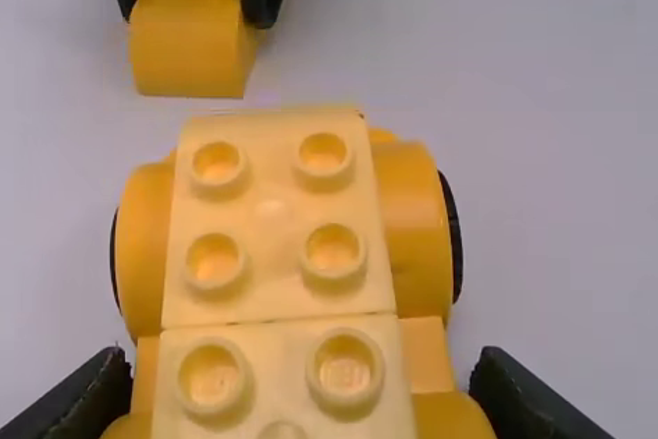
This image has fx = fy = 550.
Query: Ignoring left-right and up-down, how far ahead of the fingers along the tool axis is the dark wheel at <445, 188>? Give it in centimetres.
Result: 1.6 cm.
Query: Say how the jaws should travel, in their own frame, to arrive at the yellow curved block at <192, 45>. Give it in centimetres.
Result: Left 2.8 cm, up 4.1 cm, forward 8.2 cm.
Query: image from the wrist: is it up or down to get on the dark wheel at <445, 188>
Result: Up.
Query: Determine the left-right offset of the dark wheel at <445, 188> from the fingertips. Give it in centimetres.
Result: Right 2.6 cm.
